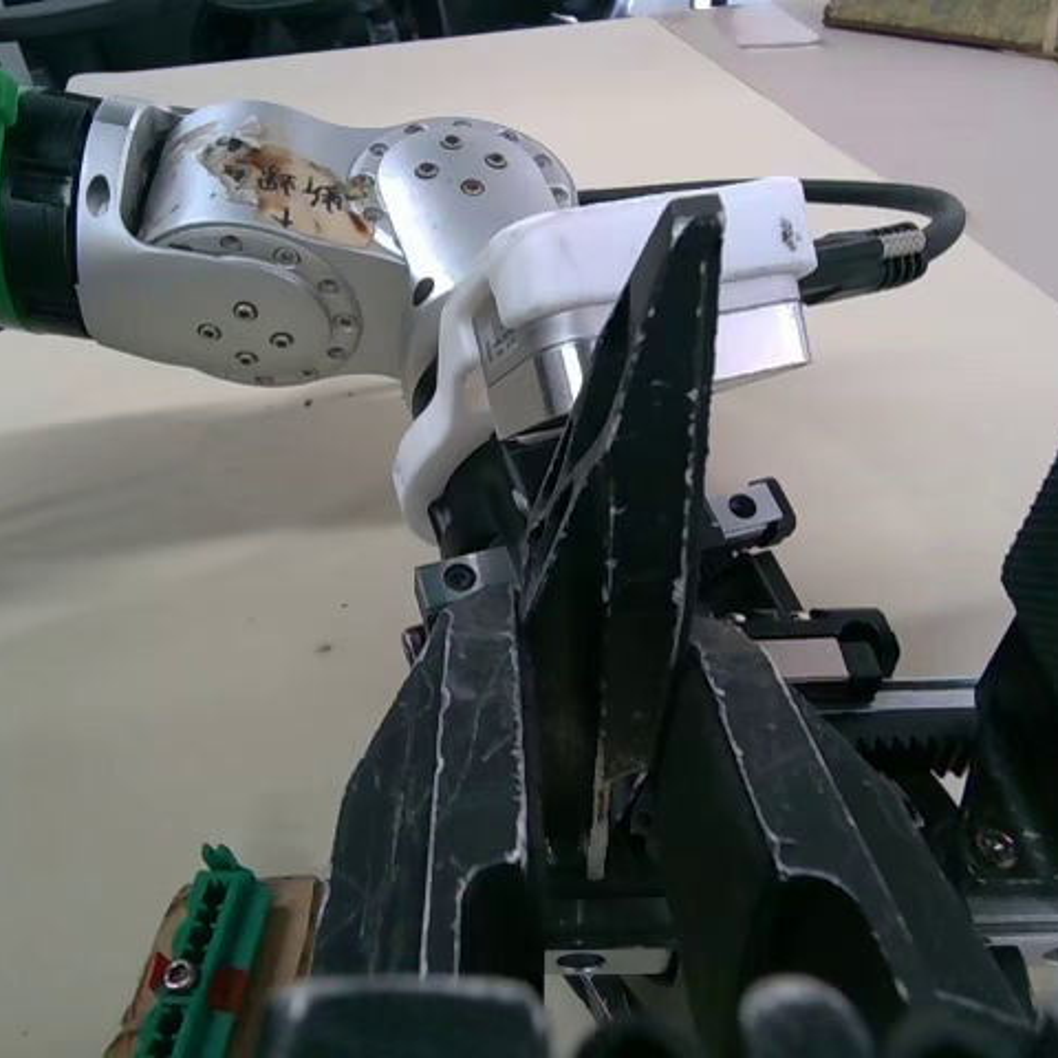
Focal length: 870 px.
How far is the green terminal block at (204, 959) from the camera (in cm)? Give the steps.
Physical size ≈ 1.3 cm
Endpoints: (172, 949), (250, 973)
Size in the image = √((250 - 172)² + (973 - 949)²) = 82 px
Distance = focal length × physical size / size in the image = 870 × 1.3 / 82 = 13.8 cm
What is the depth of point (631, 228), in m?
0.117
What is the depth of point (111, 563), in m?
0.234
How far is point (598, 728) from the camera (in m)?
0.080
